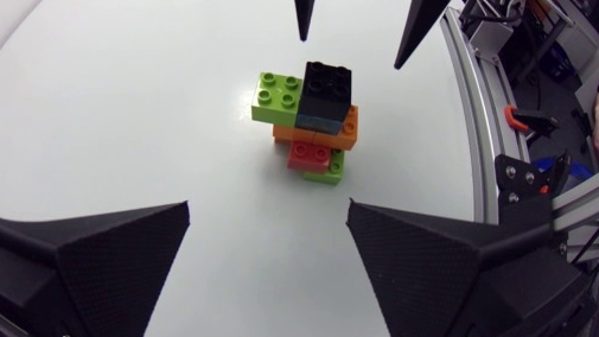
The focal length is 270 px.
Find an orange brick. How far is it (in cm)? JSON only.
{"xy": [341, 141], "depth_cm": 19.4}
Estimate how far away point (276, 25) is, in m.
0.331
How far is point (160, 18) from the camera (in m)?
0.343
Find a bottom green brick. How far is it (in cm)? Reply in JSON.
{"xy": [330, 177], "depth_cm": 21.8}
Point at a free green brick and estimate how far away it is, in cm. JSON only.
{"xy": [280, 88], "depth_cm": 18.5}
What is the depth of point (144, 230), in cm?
7.5
